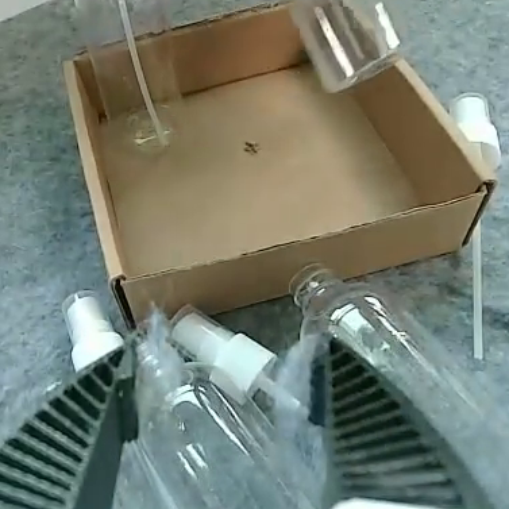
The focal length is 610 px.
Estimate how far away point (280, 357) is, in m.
0.246
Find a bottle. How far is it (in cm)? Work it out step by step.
Pixel: (123, 19)
Opposite edges: (88, 50), (171, 39)
Apparent size = √((171 − 88)² + (50 − 39)²) = 84 px
Physical size ≈ 4.1 cm
Distance = focal length × physical size / apparent size = 610 × 4.1 / 84 = 29.8 cm
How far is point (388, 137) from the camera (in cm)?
30.3
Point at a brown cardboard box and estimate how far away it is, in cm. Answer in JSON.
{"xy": [282, 174], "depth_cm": 30.4}
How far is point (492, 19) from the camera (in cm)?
35.5
